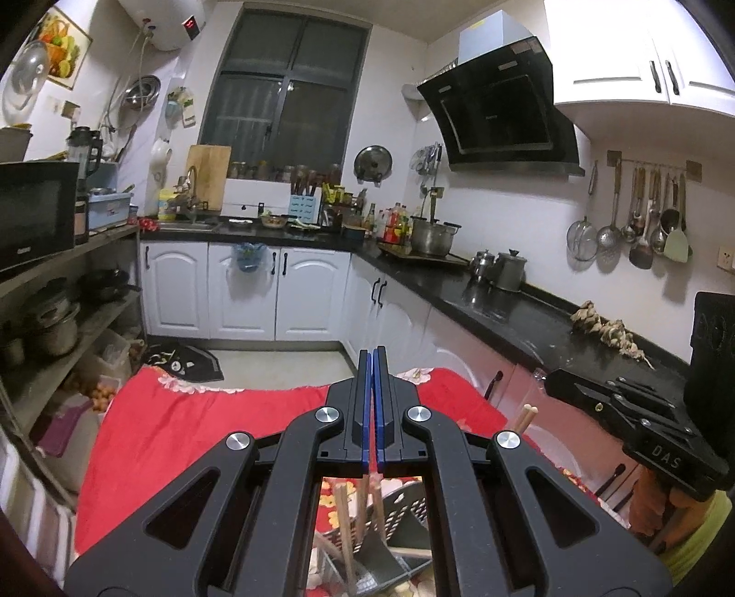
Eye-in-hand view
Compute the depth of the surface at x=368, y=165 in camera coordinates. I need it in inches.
78.2 inches.
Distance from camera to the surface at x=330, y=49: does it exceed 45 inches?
Yes.
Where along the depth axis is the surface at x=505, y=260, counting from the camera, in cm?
109.1 centimetres.
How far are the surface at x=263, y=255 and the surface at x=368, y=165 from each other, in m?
1.085 metres.
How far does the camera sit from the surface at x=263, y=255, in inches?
57.3 inches.
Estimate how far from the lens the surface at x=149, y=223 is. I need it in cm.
116.4 centimetres.
